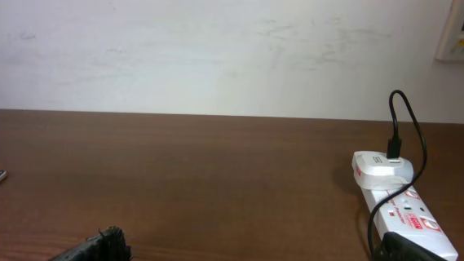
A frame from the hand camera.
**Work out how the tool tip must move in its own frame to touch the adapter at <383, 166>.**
Shift 16.5cm right, 9.4cm down and 22.8cm forward.

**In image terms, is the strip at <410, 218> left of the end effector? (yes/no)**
no

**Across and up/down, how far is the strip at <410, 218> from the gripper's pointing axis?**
Shift 17.9cm right and 13.2cm down.

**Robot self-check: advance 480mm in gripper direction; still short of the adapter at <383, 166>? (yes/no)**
no

